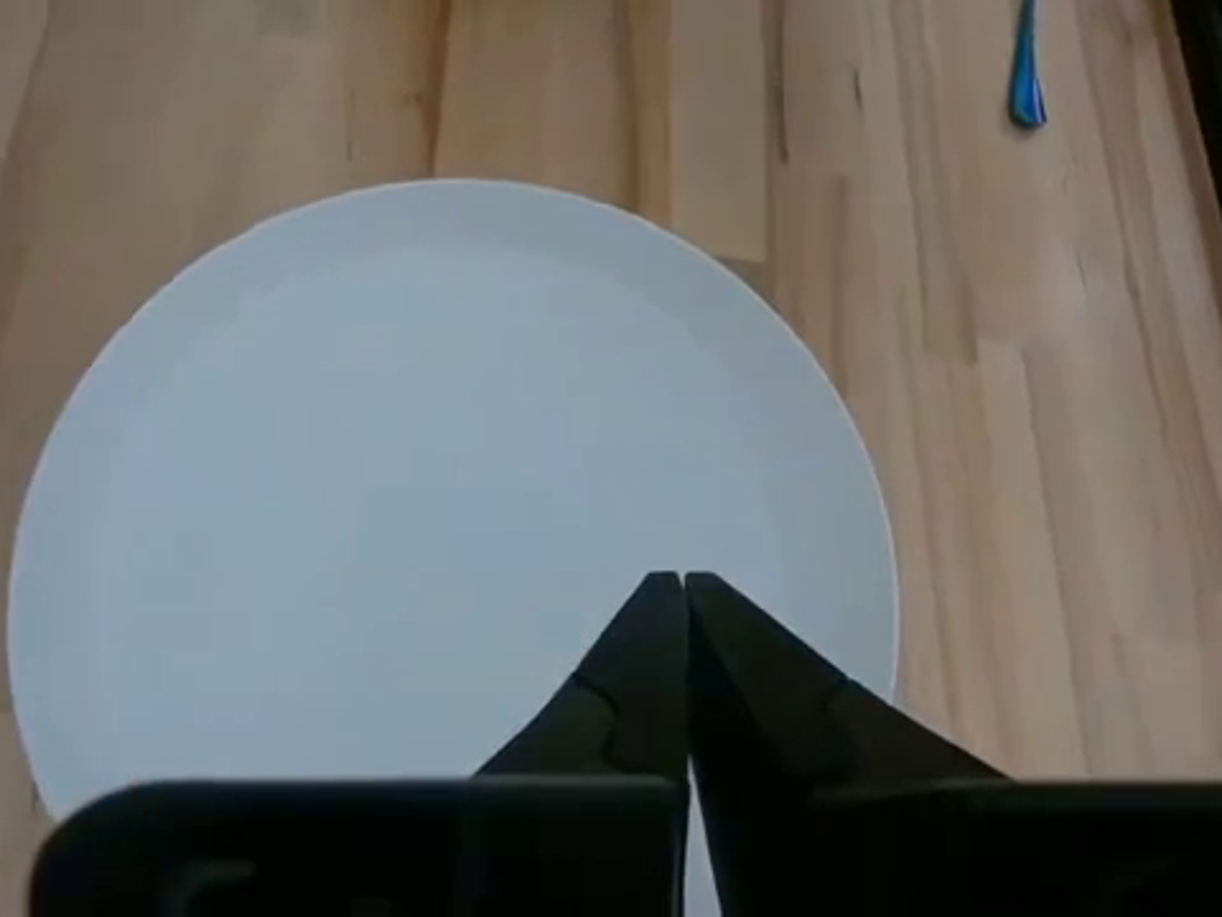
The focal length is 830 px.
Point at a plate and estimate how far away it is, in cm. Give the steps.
Position in the image: (444, 485)
Edges: (14, 550), (842, 408)
Size in the image = √((842 - 14)² + (550 - 408)²) = 840 px
True size ≈ 25.7 cm
Depth = focal length · true size / size in the image = 830 · 25.7 / 840 = 25.4 cm
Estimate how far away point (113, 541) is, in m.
0.237
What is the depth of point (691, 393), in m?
0.300
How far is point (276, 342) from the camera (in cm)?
26.8
